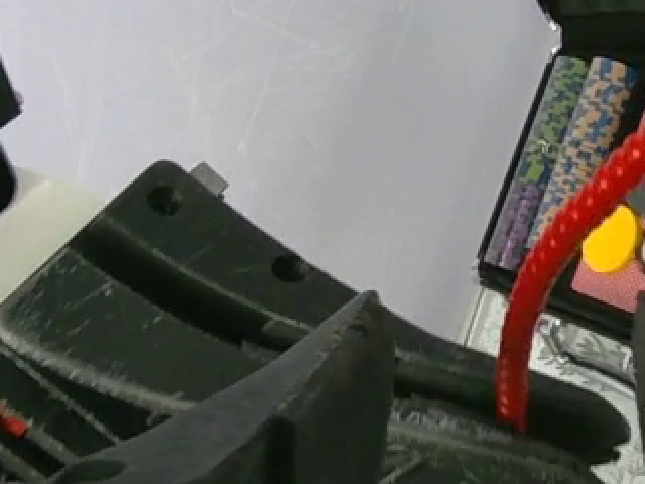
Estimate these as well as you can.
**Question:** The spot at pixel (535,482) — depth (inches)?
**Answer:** About 6.1 in

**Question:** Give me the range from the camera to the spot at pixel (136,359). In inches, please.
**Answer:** About 7.2 in

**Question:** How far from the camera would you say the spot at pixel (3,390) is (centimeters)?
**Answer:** About 18.9 cm

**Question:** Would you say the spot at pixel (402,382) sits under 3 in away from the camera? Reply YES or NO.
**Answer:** NO

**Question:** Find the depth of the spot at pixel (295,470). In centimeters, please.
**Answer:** About 8.8 cm

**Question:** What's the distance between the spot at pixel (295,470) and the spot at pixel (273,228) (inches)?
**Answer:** About 25.7 in

